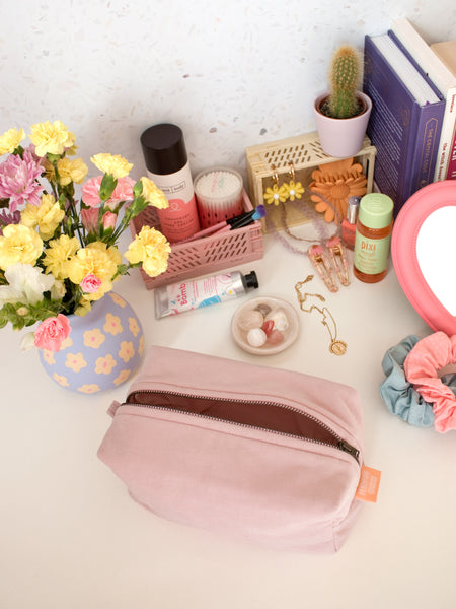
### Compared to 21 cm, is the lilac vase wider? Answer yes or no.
No

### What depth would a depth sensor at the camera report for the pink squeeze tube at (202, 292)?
88.1 cm

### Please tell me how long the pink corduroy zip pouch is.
22.0 cm

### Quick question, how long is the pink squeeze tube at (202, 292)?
11.2 cm

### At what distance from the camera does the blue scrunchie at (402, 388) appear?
76.3 cm

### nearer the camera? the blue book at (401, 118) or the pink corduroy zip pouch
The pink corduroy zip pouch

